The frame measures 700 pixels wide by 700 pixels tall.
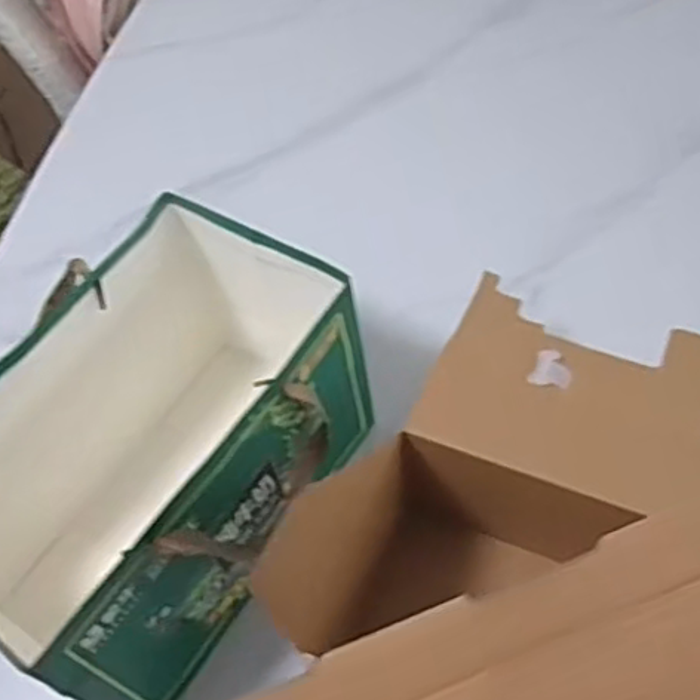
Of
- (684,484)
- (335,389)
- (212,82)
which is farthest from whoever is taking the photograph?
(212,82)

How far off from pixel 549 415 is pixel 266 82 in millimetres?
606

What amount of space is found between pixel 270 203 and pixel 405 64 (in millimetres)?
235

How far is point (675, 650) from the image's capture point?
12.34 inches

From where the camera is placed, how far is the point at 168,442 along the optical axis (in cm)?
79.9

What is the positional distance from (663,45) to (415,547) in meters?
0.666

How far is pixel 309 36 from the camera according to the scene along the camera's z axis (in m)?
1.058

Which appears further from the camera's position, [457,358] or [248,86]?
[248,86]

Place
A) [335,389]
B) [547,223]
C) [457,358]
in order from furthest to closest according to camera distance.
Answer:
[547,223] → [335,389] → [457,358]

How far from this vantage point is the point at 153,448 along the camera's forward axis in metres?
0.784

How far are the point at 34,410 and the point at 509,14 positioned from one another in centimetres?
71.9

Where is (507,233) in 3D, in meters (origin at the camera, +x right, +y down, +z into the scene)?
(0.174, -0.128, 0.948)

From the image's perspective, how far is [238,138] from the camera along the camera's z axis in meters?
0.998

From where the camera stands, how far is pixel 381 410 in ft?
2.568

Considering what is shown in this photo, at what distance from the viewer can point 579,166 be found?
0.945m

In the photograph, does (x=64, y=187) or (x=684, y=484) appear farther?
(x=64, y=187)

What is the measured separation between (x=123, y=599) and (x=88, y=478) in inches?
8.43

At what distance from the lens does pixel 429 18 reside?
104.5cm

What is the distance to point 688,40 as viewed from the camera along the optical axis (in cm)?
97.4

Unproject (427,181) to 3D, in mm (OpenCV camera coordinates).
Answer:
(88, -188, 977)

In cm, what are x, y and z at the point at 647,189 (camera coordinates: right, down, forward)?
(31.9, -17.3, 91.3)

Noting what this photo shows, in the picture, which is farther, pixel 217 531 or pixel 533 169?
pixel 533 169

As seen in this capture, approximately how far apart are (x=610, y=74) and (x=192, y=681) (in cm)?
76.3
